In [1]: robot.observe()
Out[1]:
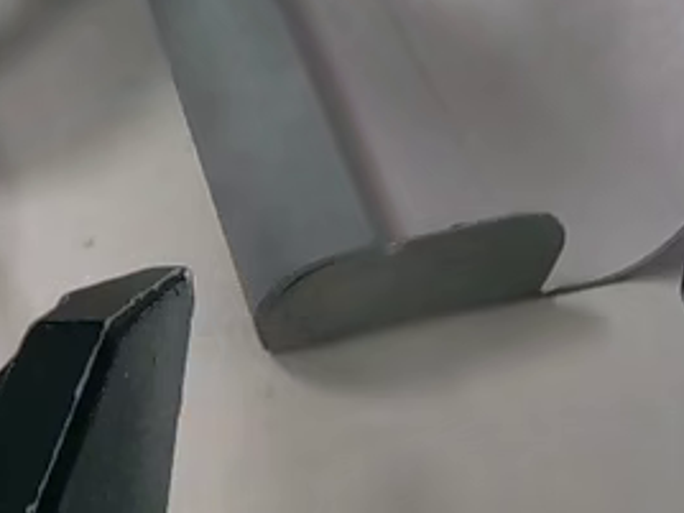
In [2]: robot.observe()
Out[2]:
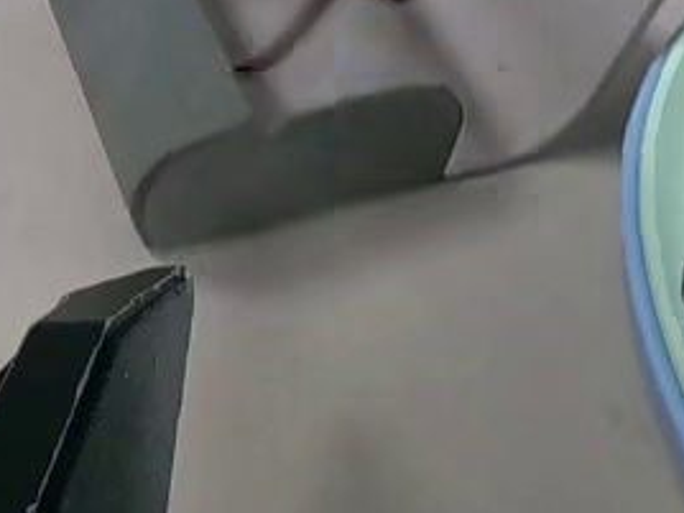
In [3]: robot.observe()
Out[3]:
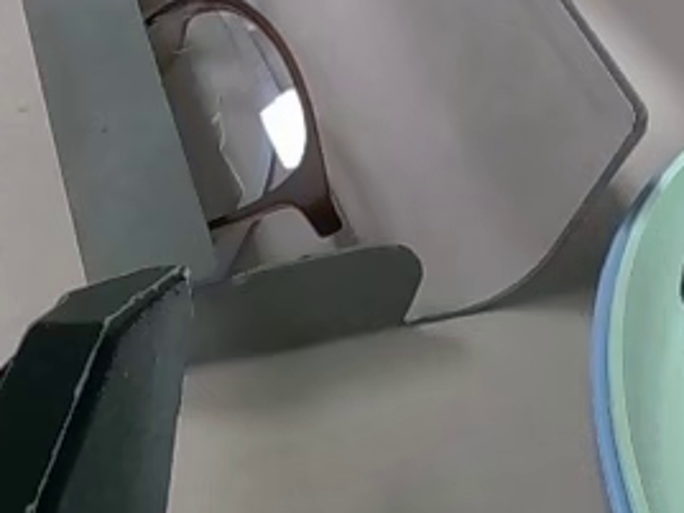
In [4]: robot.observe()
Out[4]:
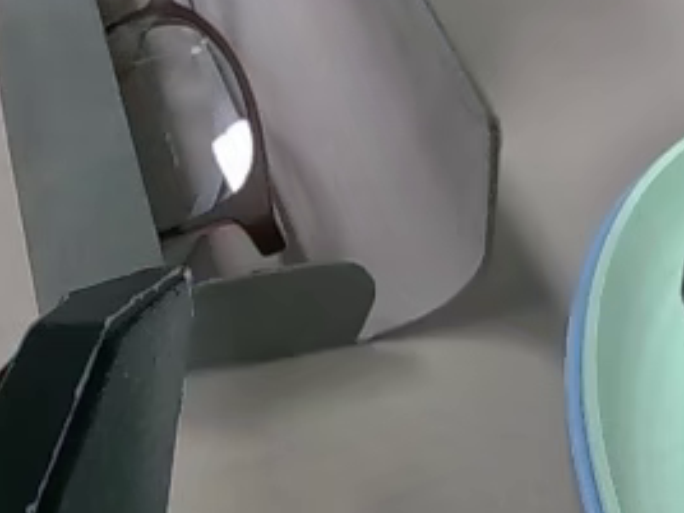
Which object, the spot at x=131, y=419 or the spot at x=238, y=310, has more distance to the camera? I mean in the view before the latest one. The more distant is the spot at x=238, y=310.
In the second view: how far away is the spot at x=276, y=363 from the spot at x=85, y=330 Looks like 0.078 m.
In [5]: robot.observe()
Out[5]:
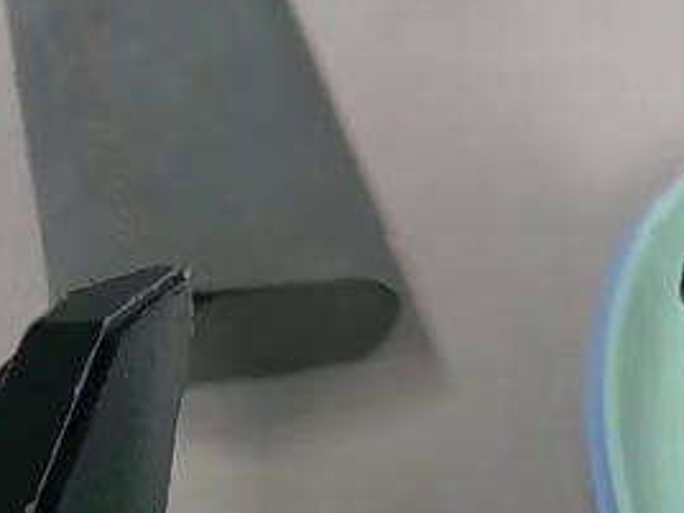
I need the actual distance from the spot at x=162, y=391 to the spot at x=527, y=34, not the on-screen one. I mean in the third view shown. Roughly 0.123 m in a straight line.
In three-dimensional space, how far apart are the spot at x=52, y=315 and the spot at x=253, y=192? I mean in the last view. It comes to 0.094 m.
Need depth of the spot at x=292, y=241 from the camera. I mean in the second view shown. Looks like 0.167 m.
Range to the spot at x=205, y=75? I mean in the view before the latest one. 0.186 m, roughly.
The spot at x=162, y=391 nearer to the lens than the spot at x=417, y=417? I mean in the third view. yes
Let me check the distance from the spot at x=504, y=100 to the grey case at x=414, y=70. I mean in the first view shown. About 0.020 m, straight-line.
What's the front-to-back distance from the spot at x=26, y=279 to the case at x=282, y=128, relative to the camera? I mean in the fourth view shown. That's about 0.029 m.
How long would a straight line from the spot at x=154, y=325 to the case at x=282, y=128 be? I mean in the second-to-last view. approx 0.130 m
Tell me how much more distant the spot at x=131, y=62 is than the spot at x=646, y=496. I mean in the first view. By about 0.036 m.
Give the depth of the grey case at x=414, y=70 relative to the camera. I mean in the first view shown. Maybe 0.217 m.
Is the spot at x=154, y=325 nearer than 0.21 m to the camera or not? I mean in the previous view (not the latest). yes
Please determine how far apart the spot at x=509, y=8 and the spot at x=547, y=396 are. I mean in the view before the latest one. It's about 0.112 m.
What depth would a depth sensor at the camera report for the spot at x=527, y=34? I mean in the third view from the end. Looks like 0.191 m.
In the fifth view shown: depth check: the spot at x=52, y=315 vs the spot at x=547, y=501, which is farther Looks like the spot at x=547, y=501.
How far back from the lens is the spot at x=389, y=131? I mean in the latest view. Somewhere near 0.227 m.
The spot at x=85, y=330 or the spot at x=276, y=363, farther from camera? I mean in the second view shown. The spot at x=276, y=363 is the farther one.
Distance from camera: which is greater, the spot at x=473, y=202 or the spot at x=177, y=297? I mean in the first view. I'd go with the spot at x=473, y=202.
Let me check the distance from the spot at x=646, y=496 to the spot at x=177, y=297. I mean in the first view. Best guess: 0.106 m.
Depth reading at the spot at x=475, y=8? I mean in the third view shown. Its depth is about 0.206 m.
